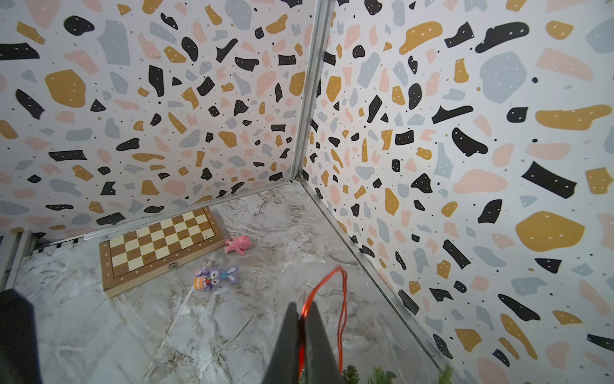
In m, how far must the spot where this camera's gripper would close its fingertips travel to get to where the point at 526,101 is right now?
0.404

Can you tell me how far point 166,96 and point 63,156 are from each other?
0.244m

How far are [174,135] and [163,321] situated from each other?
1.312ft

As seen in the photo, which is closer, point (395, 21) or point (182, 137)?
point (395, 21)

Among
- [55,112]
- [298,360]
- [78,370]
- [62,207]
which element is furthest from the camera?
[62,207]

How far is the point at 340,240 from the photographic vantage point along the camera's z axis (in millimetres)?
644

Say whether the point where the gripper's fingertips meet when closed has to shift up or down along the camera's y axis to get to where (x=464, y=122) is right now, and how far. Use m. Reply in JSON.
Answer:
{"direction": "up", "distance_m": 0.158}

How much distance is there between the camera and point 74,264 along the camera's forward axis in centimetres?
47.4

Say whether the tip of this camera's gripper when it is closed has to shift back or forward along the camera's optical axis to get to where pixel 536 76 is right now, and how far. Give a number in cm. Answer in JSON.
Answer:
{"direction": "forward", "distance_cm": 18.9}

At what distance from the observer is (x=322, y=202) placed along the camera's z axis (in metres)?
0.752

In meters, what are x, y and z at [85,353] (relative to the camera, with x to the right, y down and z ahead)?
(-0.382, 0.267, 0.379)

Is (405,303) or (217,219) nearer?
(405,303)

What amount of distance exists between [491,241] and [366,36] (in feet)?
1.472

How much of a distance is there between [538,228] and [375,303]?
0.338 m

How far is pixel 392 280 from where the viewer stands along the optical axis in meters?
0.569

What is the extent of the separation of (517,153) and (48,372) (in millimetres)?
808

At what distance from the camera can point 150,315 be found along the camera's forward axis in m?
0.433

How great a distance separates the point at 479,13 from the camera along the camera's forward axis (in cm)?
31.6

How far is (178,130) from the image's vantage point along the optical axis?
553mm

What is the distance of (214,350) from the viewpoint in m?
0.411

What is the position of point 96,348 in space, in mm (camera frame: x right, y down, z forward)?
(-370, 263, 385)

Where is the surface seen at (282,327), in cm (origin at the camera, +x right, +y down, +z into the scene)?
(-0.7, 4.5, 7.6)

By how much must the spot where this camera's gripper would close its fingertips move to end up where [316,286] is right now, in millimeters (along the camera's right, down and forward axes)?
(32, 159, 408)

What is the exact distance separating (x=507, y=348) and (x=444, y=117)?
399 millimetres

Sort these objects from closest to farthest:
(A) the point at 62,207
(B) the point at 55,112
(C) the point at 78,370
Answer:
1. (C) the point at 78,370
2. (B) the point at 55,112
3. (A) the point at 62,207

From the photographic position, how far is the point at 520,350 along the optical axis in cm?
36.5

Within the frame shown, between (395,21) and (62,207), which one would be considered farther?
(62,207)
